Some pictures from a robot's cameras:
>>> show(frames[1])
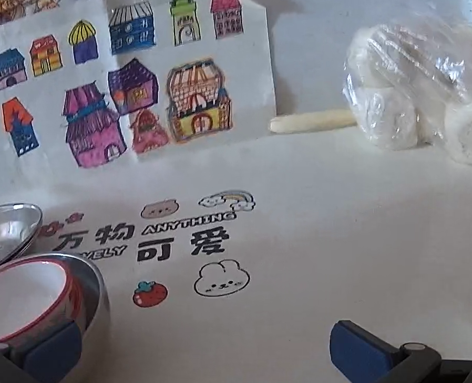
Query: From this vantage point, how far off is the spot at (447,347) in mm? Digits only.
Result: 193
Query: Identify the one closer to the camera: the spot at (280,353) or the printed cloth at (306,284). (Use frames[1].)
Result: spot at (280,353)
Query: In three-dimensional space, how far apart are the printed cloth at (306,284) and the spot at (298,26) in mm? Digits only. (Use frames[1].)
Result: 351
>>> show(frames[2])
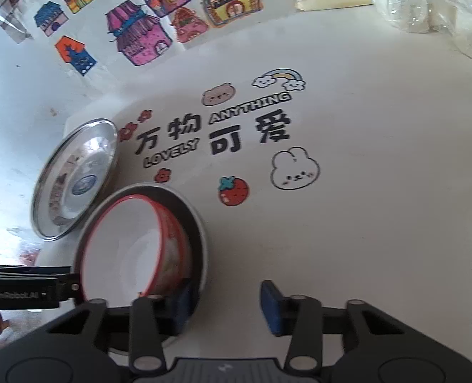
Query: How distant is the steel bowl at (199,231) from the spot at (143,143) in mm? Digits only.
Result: 186
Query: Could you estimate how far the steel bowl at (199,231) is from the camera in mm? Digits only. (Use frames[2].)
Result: 156
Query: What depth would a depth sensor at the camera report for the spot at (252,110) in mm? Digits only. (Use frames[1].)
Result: 509
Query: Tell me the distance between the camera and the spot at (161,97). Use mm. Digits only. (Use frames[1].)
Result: 487
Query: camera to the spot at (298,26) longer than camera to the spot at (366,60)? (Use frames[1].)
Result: Yes.
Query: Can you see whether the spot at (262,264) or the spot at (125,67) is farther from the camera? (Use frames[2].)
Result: spot at (125,67)
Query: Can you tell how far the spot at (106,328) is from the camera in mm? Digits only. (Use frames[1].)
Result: 203
